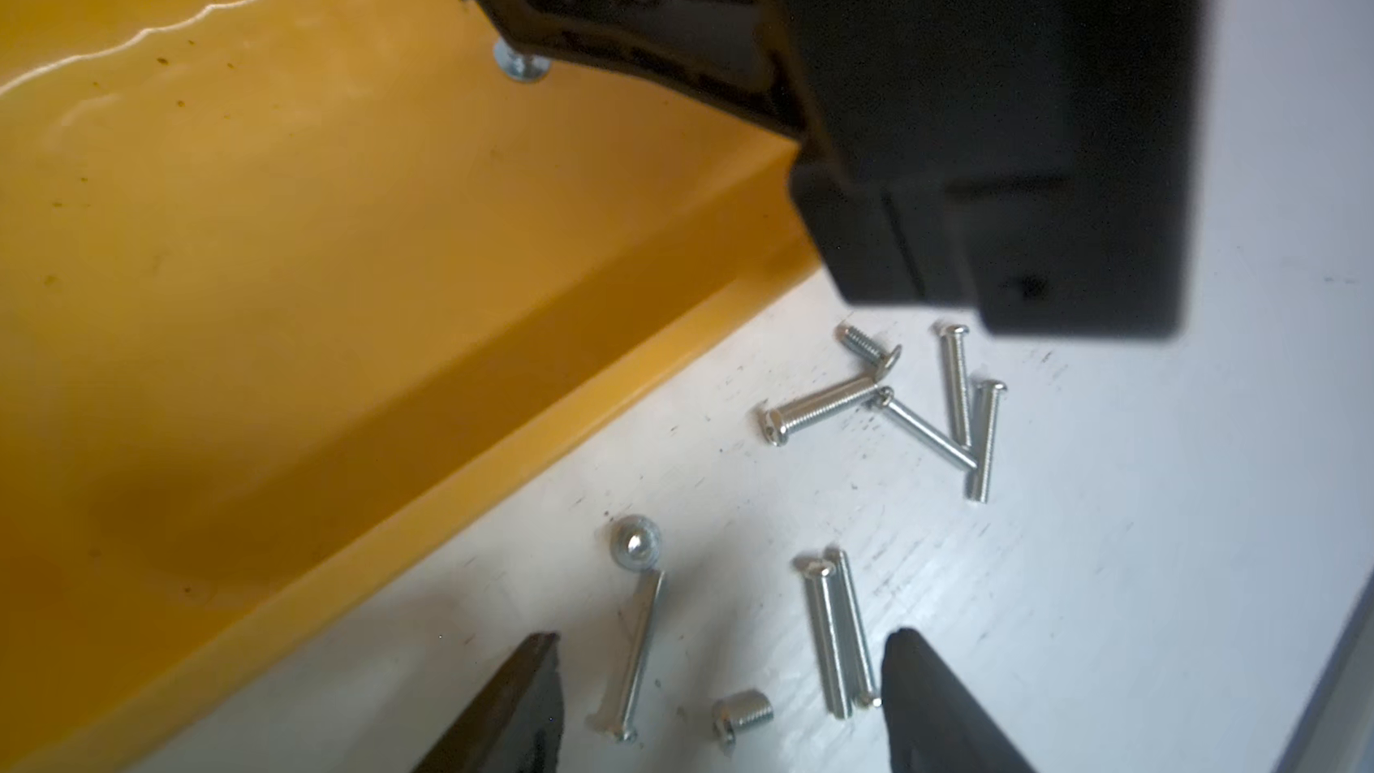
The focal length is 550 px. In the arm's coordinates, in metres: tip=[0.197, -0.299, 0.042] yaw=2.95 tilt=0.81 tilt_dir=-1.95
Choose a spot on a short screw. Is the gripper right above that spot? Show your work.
Short screw: at (742, 717)
Going straight down, the gripper lands at: (700, 626)
Offset right in the picture ~ 0.010 m
Offset up in the picture ~ -0.018 m
Picture right, in the arm's axes = (cos(yaw), sin(yaw)) = (cos(2.95), sin(2.95)) = (-0.982, 0.190)
Picture up, in the arm's axes = (-sin(yaw), cos(yaw)) = (-0.190, -0.982)
Move = offset right * picture right + offset up * picture up = 0.010 * (-0.982, 0.190) + (-0.018) * (-0.190, -0.982) = (-0.006, 0.020) m
New position = tip + move = (0.197, -0.299) + (-0.006, 0.020) = (0.191, -0.279) m
Length of the move = sqrt((-0.006)**2 + 0.020**2) = 0.021 m
Lined up (within 0.02 m)? 0.021 >= 0.02, so no
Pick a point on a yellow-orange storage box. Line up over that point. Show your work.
Yellow-orange storage box: at (210, 246)
Going straight down, the gripper lands at: (700, 626)
Offset right in the picture ~ -0.117 m
Offset up in the picture ~ 0.079 m
Picture right, in the arm's axes = (cos(yaw), sin(yaw)) = (cos(2.95), sin(2.95)) = (-0.982, 0.190)
Picture up, in the arm's axes = (-sin(yaw), cos(yaw)) = (-0.190, -0.982)
Move = offset right * picture right + offset up * picture up = -0.117 * (-0.982, 0.190) + 0.079 * (-0.190, -0.982) = (0.100, -0.100) m
New position = tip + move = (0.197, -0.299) + (0.100, -0.100) = (0.297, -0.399) m
Length of the move = sqrt(0.100**2 + (-0.100)**2) = 0.141 m
Lined up already (within 0.02 m)? 0.141 >= 0.02, so no
